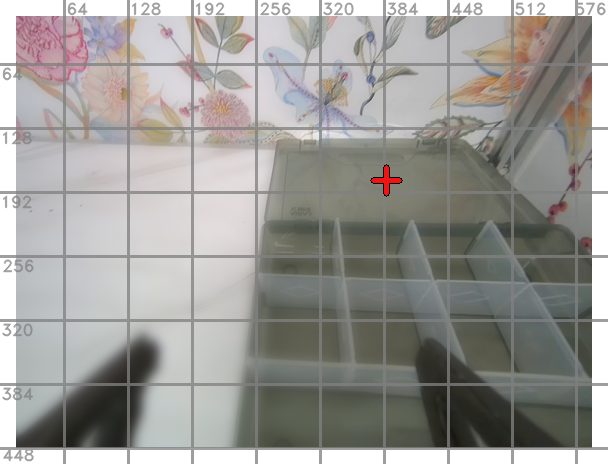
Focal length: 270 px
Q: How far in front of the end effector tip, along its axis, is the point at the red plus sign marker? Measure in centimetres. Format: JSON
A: {"result_cm": 29.2}
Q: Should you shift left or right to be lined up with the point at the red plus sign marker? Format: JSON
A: {"result": "right"}
